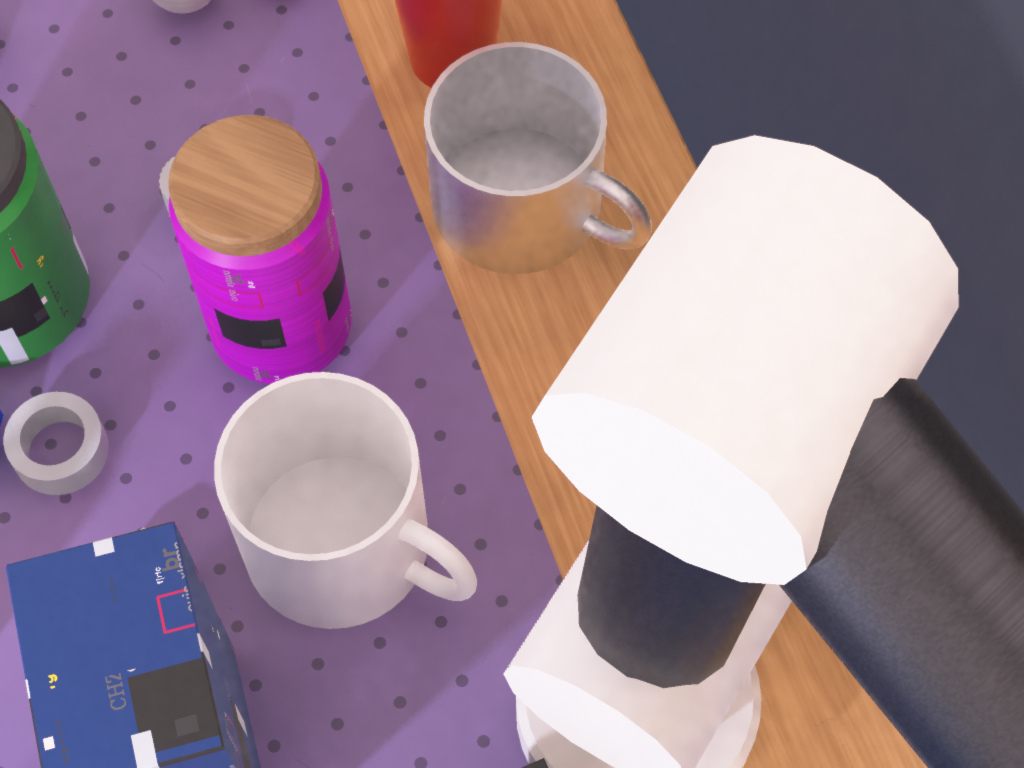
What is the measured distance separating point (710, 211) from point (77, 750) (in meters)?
0.35

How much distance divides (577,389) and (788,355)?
0.06 meters

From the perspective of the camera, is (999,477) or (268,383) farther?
(999,477)

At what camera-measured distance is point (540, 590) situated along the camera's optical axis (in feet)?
2.98

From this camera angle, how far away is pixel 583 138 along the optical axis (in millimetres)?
990

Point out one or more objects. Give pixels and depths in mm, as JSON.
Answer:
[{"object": "jar", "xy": [261, 247], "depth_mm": 830}]

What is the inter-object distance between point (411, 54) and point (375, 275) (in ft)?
0.42

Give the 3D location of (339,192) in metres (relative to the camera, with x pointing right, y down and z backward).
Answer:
(-0.093, -0.103, -1.004)

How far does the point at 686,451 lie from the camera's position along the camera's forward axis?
47.8 centimetres

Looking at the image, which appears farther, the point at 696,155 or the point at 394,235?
the point at 696,155

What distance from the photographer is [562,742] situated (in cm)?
83.9

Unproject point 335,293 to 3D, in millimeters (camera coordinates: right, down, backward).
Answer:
(-86, -44, -909)

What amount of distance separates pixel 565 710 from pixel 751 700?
0.415ft

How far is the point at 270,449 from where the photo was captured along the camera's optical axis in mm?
896

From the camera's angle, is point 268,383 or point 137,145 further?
point 137,145

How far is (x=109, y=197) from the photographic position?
3.292 ft

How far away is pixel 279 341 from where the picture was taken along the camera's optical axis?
90.7cm

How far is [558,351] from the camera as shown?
964 millimetres
